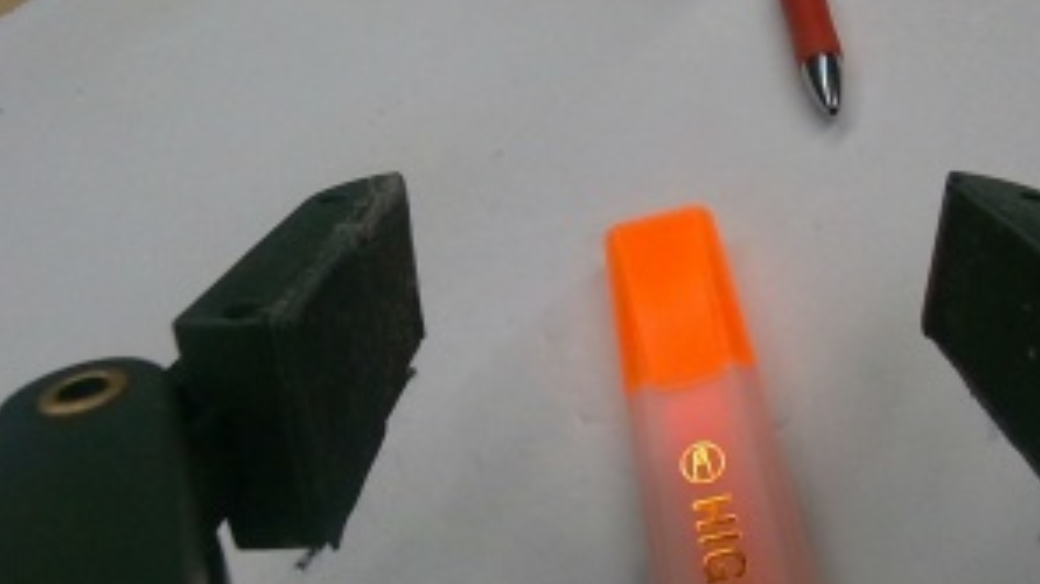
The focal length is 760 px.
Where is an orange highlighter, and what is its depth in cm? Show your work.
Location: (698, 431)
Edges: (640, 471), (777, 446)
Apparent span = √((777 − 640)² + (471 − 446)²) = 139 px
True span ≈ 2.3 cm
Distance from the camera = focal length × true span ÷ apparent span = 760 × 2.3 ÷ 139 = 12.6 cm
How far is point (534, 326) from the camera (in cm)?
16.3
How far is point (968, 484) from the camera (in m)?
0.124
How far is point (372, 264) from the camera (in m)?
0.094
